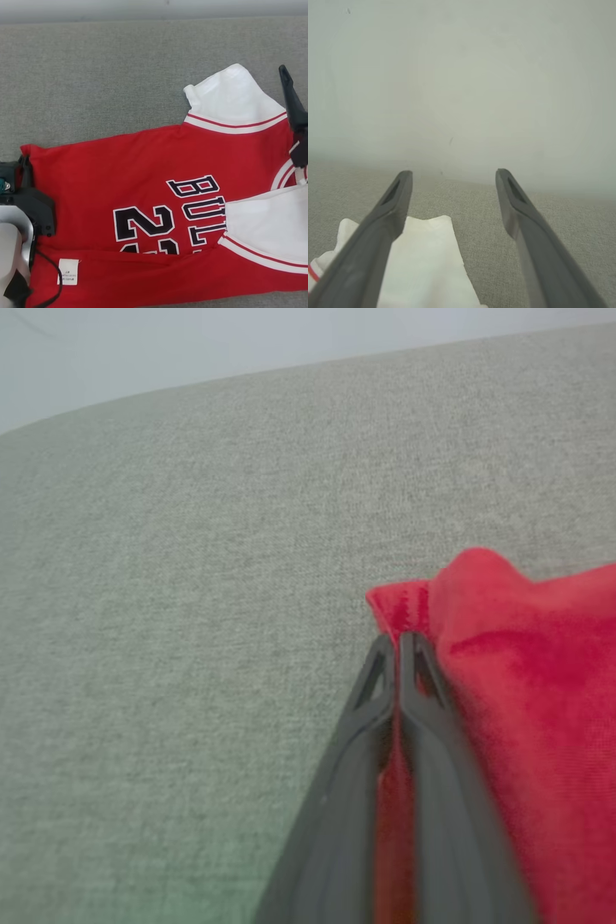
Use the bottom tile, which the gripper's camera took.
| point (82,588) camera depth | 159 millimetres |
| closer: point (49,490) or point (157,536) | point (157,536) |
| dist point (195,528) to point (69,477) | 97 millimetres |
